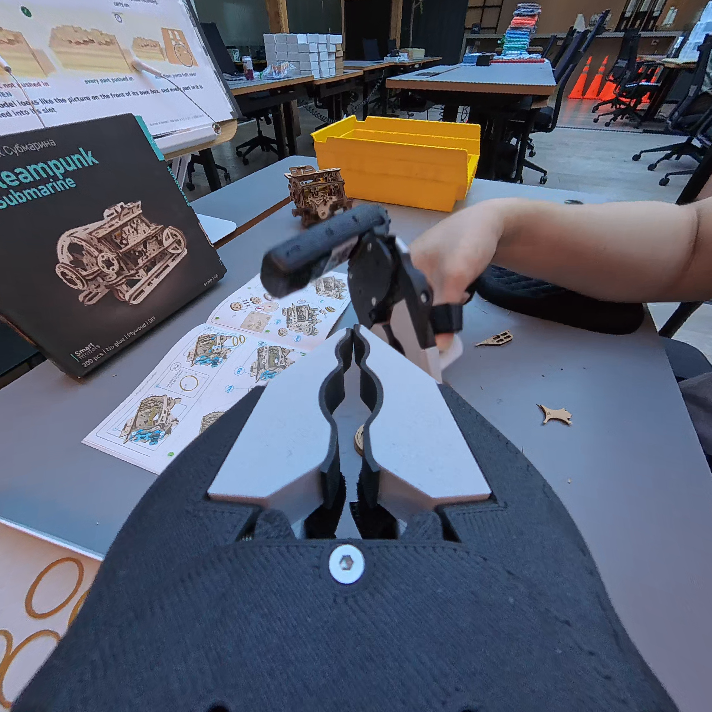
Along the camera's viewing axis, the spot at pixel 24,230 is 23.2 cm out.
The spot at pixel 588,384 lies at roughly 28.5 cm from the camera.
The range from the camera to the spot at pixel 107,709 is 3.7 cm.
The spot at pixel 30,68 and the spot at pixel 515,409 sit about 52.8 cm from each other.
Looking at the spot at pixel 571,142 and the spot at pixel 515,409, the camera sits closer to the spot at pixel 515,409.
